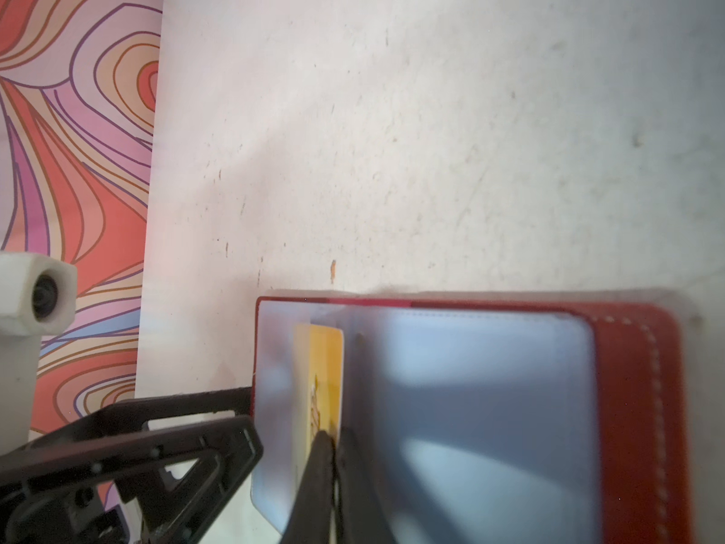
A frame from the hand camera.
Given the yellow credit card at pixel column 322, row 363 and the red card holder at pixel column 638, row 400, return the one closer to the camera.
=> The red card holder.
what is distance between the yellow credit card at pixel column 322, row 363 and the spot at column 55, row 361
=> Roughly 53.3 cm.
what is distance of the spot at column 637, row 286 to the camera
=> Roughly 6.9 cm.
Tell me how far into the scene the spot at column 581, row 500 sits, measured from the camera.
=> Roughly 6.6 cm.
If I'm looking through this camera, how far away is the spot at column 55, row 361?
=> Roughly 40.0 cm.
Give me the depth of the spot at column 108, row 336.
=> Roughly 44.3 cm.
